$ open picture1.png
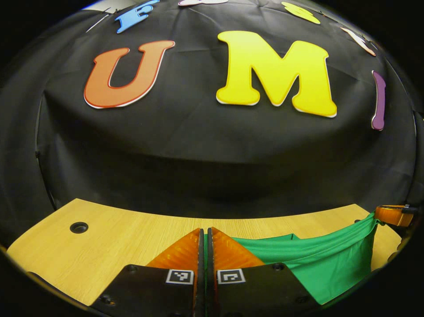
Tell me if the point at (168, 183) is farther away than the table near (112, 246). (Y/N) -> Y.
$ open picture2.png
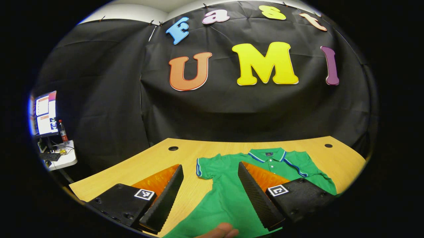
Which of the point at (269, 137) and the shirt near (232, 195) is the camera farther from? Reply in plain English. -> From the camera's viewpoint, the farther of the point at (269, 137) and the shirt near (232, 195) is the point at (269, 137).
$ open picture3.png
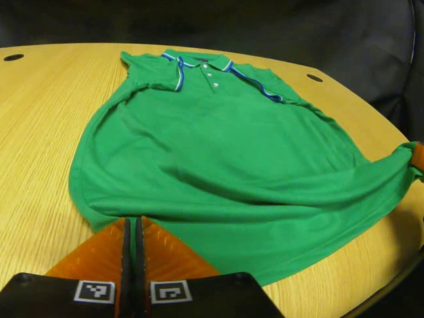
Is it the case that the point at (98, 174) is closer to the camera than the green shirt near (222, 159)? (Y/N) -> Y.
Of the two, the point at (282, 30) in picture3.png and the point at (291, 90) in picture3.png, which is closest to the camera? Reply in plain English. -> Between the point at (282, 30) in picture3.png and the point at (291, 90) in picture3.png, the one closer to the camera is the point at (291, 90) in picture3.png.
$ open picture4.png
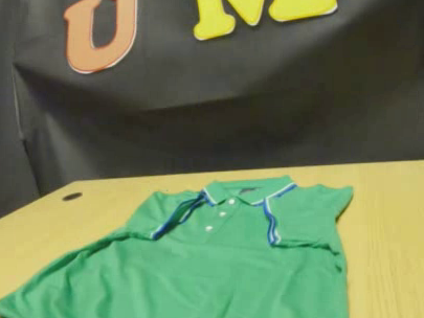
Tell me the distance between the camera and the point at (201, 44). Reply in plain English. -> Along the camera's viewing axis, the point at (201, 44) is 76 centimeters out.
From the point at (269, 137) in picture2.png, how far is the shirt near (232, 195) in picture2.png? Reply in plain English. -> The real-world distance between the point at (269, 137) in picture2.png and the shirt near (232, 195) in picture2.png is approximately 43 centimeters.
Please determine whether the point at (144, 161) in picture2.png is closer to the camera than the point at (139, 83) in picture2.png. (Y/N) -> Y.
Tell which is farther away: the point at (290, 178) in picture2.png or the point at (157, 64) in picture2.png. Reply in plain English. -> Ranking the point at (290, 178) in picture2.png and the point at (157, 64) in picture2.png by depth, the farther comes out as the point at (157, 64) in picture2.png.
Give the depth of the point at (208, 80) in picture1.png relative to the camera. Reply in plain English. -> The picture puts the point at (208, 80) in picture1.png at a depth of 28 centimeters.
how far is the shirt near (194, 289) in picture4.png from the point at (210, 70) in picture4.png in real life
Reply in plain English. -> The point at (210, 70) in picture4.png and the shirt near (194, 289) in picture4.png are 58 centimeters apart.
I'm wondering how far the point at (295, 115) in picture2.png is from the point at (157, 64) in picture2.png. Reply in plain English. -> Straight-line distance, the point at (157, 64) in picture2.png to the point at (295, 115) in picture2.png: 99 centimeters.
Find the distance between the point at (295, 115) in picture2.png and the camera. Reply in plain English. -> Relative to the camera, the point at (295, 115) in picture2.png sits at a depth of 44 centimeters.
